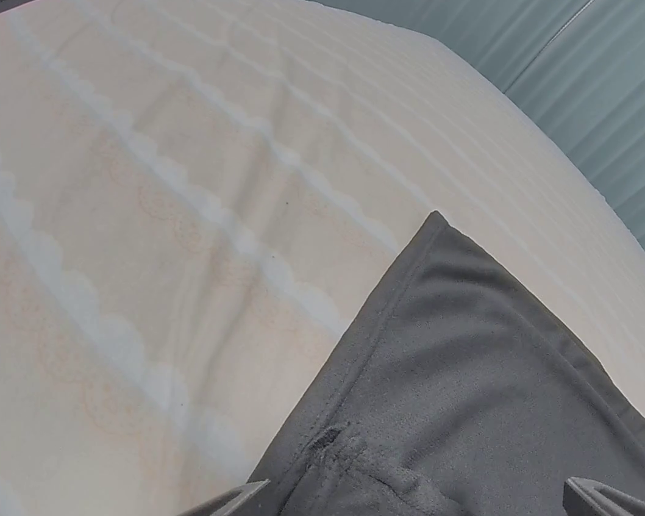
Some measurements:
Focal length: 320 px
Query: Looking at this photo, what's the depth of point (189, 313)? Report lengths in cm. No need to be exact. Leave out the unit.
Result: 13
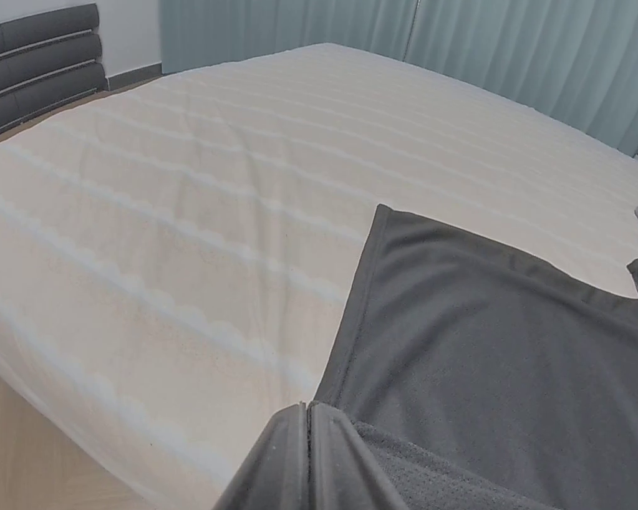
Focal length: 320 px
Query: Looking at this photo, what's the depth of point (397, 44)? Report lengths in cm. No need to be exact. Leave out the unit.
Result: 140
